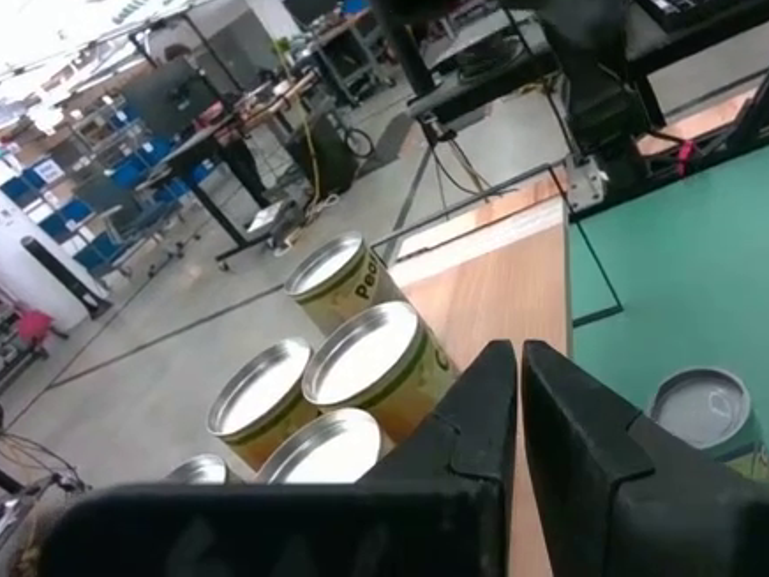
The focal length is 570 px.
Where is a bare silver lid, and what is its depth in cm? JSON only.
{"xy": [364, 348], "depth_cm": 28.3}
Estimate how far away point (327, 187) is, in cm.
452.8
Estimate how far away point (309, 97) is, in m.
5.040
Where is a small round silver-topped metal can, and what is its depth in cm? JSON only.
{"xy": [341, 283], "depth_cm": 38.6}
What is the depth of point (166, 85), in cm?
388.6
